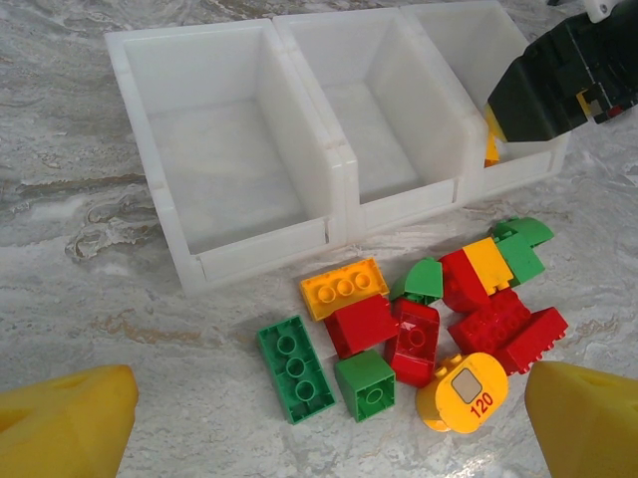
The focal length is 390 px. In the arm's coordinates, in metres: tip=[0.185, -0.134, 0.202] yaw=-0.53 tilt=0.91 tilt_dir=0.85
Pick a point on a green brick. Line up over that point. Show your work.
Green brick: pixel (291, 358)
Spot straight below the gripper: (261, 410)
Error right in the image: about 0.015 m
Error up in the image: about 0.031 m
Image right, in the arm's axes = (cos(yaw), sin(yaw)) = (cos(-0.53), sin(-0.53)) = (0.863, -0.506)
Image up, in the arm's axes = (-sin(yaw), cos(yaw)) = (0.506, 0.863)
Move = error right * image right + error up * image up = 0.015 * (0.863, -0.506) + 0.031 * (0.506, 0.863) = (0.029, 0.019) m
New position = tip + move = (0.185, -0.134) + (0.029, 0.019) = (0.214, -0.115) m
Length of the move = sqrt(0.029^2 + 0.019^2) = 0.035 m
Already lined up (within 0.02 m)? 0.035 >= 0.02, so no
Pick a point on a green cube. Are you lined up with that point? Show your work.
Green cube: pixel (420, 286)
Spot straight below the gripper: (261, 410)
Error right in the image: about 0.109 m
Error up in the image: about 0.086 m
Image right, in the arm's axes = (cos(yaw), sin(yaw)) = (cos(-0.53), sin(-0.53)) = (0.863, -0.506)
Image up, in the arm's axes = (-sin(yaw), cos(yaw)) = (0.506, 0.863)
Move = error right * image right + error up * image up = 0.109 * (0.863, -0.506) + 0.086 * (0.506, 0.863) = (0.138, 0.019) m
New position = tip + move = (0.185, -0.134) + (0.138, 0.019) = (0.323, -0.115) m
Length of the move = sqrt(0.138^2 + 0.019^2) = 0.139 m
Lined up (within 0.02 m)? 0.139 >= 0.02, so no
